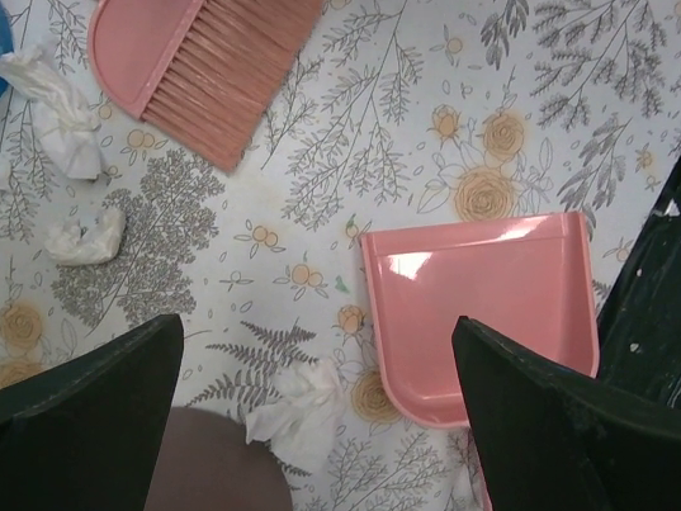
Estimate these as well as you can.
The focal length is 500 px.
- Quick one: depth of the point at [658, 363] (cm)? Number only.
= 35.1
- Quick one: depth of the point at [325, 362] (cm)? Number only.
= 32.2
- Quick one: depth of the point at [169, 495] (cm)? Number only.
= 22.4
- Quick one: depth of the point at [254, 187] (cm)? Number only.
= 31.3
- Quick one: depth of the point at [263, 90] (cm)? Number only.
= 30.4
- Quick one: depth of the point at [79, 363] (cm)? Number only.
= 10.0
